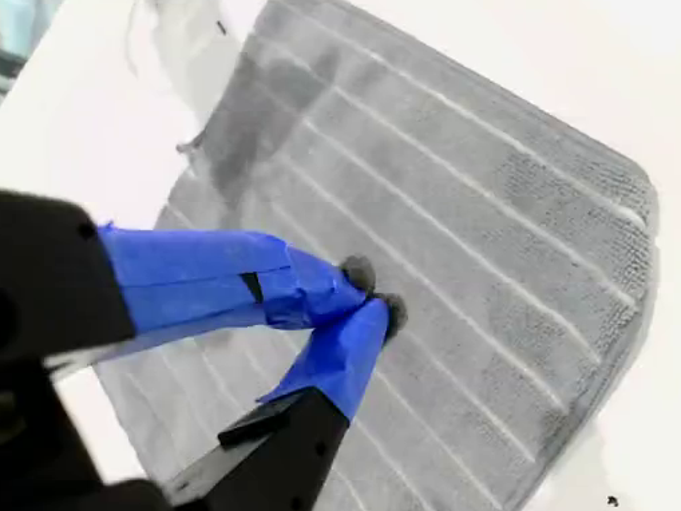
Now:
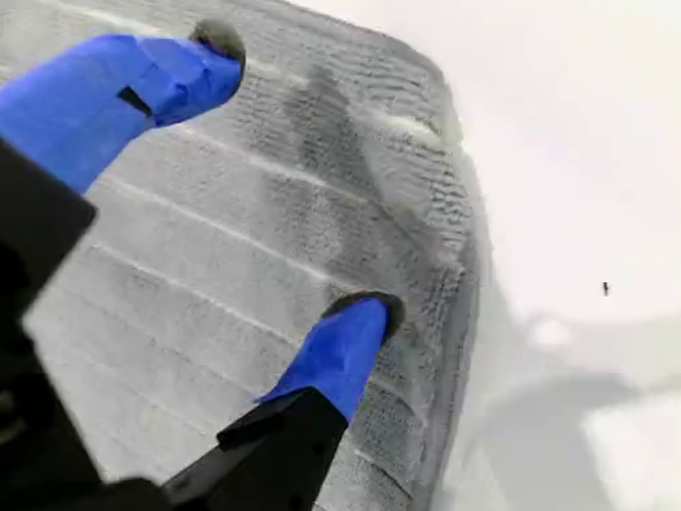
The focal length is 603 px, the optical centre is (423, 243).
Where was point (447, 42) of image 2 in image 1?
[671, 174]
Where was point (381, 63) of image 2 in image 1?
[625, 175]
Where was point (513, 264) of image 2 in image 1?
[673, 314]
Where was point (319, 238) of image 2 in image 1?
[540, 269]
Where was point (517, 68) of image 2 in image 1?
out of view
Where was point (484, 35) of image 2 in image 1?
out of view
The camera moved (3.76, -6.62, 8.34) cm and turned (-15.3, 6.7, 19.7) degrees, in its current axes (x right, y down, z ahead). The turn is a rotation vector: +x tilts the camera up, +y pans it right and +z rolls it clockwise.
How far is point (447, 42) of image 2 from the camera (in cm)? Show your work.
Same point in image 1: (671, 174)
Lens distortion: small
Without the rotation = (671, 174) rotated by (15.3, -6.7, -19.7) degrees = (543, -63)
Shift in y = -63 - 42 = -105 px
Pixels from centre = -63 - 243 = -306 px
Depth = (focal length × move down - pixels from centre × move ahead) / shift = (603 × (-6.62) - (-306) × 8.34) / (-105) = (-3991.86 - (-2552.04)) / (-105) = -1439.82 / (-105) = 13.7 cm
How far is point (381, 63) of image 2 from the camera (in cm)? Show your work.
Same point in image 1: (625, 175)
Lens distortion: small
Without the rotation = (625, 175) rotated by (15.3, -6.7, -19.7) degrees = (499, -47)
Shift in x = 499 - 381 = 118 px
Pixels from centre = 499 - 423 = 76 px
Depth = (focal length × move right - pixels from centre × move ahead) / shift = (603 × 3.76 - 76 × 8.34) / 118 = (2267.28 - 633.84) / 118 = 1633.44 / 118 = 13.8 cm
